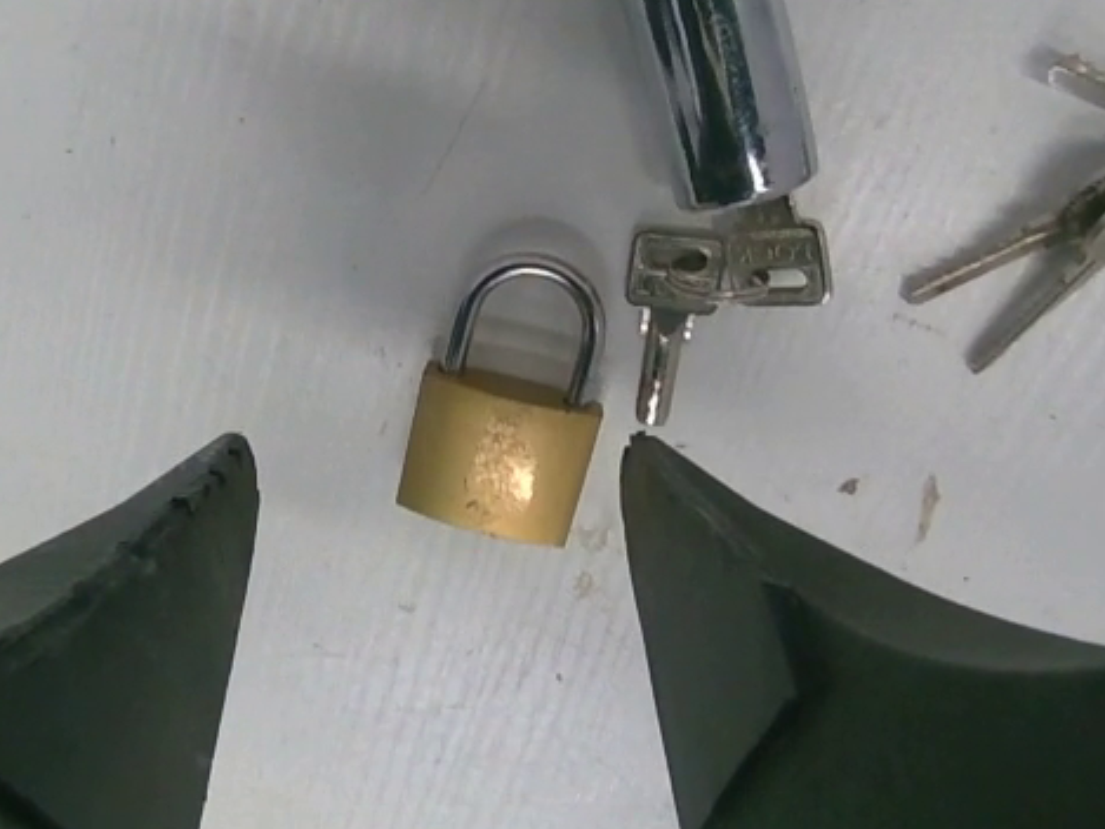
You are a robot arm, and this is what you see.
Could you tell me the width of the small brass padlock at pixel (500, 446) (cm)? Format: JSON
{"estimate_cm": 3.7}

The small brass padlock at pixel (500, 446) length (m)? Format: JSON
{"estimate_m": 0.057}

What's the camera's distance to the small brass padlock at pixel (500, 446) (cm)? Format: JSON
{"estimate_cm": 18.3}

